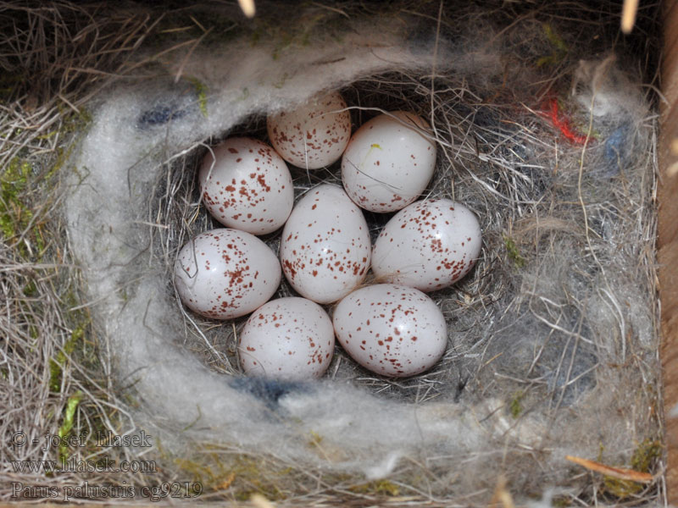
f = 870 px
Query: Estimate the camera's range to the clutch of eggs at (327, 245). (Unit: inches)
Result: about 4.6 in
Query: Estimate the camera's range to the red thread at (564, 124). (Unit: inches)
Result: about 4.4 in
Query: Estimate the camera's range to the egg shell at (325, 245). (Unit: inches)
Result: about 4.6 in
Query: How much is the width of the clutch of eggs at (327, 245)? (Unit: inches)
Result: about 1.5 in
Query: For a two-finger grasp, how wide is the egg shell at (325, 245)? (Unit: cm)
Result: about 1.2 cm
